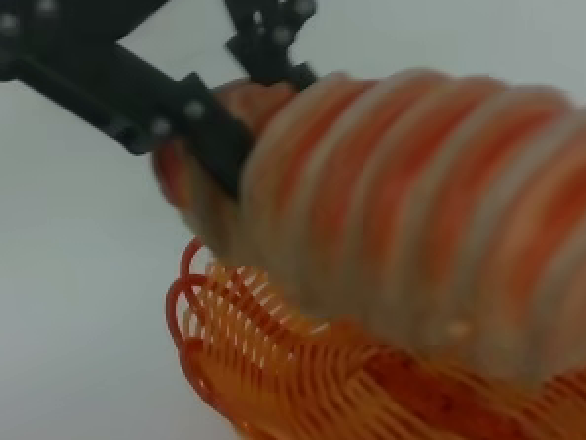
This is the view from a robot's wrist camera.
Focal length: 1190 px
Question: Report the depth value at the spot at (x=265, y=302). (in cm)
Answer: 39.1

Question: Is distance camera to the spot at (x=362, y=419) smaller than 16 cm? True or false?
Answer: False

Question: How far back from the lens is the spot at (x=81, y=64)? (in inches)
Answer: 10.2

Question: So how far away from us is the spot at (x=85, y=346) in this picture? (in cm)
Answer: 43.3

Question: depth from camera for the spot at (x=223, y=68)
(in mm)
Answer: 591

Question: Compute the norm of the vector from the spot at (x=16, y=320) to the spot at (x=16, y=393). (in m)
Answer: 0.041

